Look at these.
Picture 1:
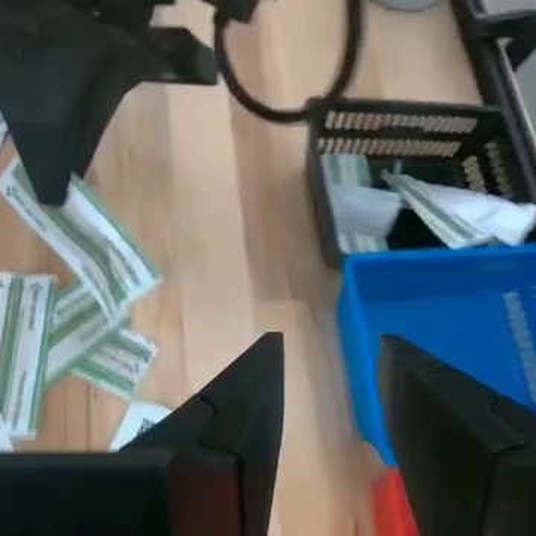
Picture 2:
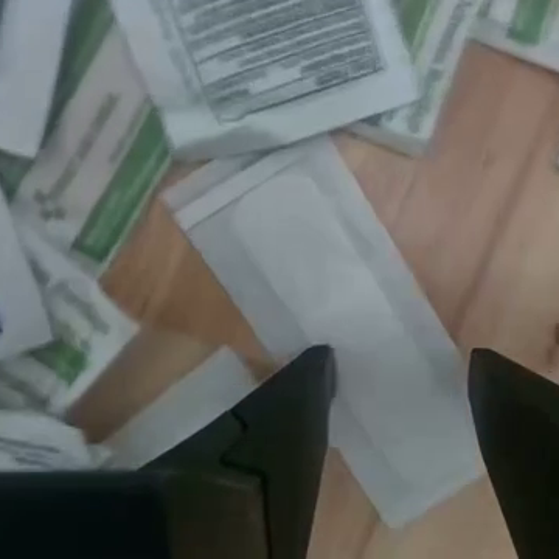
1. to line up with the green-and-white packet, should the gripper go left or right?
left
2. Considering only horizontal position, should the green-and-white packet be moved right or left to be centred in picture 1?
right
